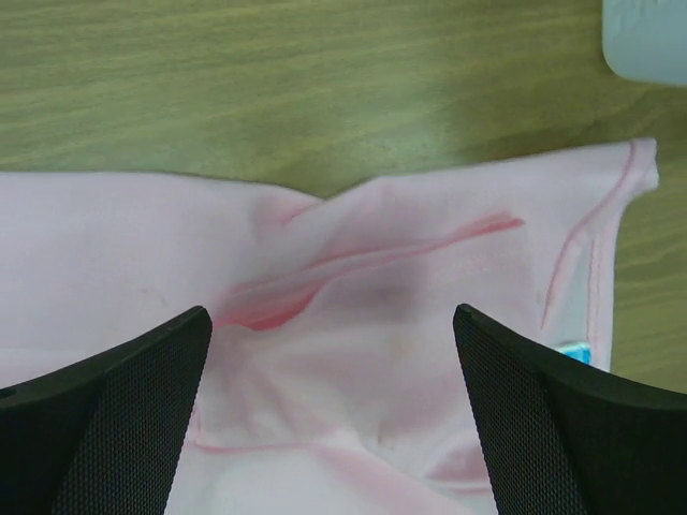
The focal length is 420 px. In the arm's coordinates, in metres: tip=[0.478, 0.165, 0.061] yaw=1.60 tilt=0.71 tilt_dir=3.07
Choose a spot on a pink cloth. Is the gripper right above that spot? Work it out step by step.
Pink cloth: pixel (333, 410)
Spot straight below the gripper: (324, 288)
Error right in the image ≈ 0.003 m
Error up in the image ≈ -0.061 m
Image right, in the arm's axes = (cos(yaw), sin(yaw)) = (cos(1.60), sin(1.60)) = (-0.029, 1.000)
Image up, in the arm's axes = (-sin(yaw), cos(yaw)) = (-1.000, -0.029)
Move = error right × image right + error up × image up = 0.003 × (-0.029, 1.000) + (-0.061) × (-1.000, -0.029) = (0.061, 0.005) m
New position = tip + move = (0.478, 0.165) + (0.061, 0.005) = (0.539, 0.170) m
Distance to move = √(0.061² + 0.005²) = 0.061 m
Lined up (within 0.02 m)? 0.061 ≥ 0.02, so no
